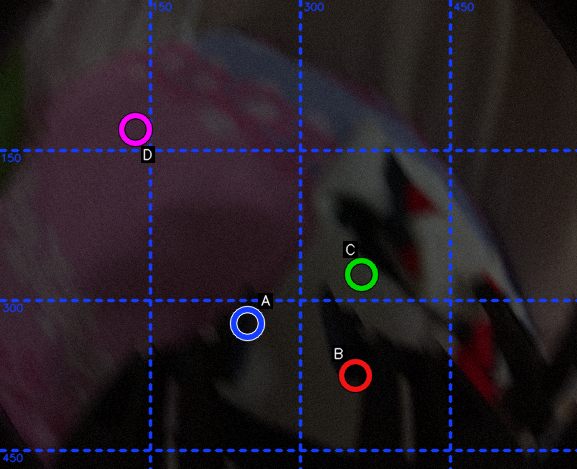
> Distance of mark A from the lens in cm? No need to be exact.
~9 centimetres
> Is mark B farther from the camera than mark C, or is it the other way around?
mark C
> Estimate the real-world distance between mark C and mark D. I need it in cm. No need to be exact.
~23 centimetres
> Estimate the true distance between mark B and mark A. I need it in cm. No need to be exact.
~5 centimetres
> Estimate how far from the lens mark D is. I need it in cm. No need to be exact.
~15 centimetres
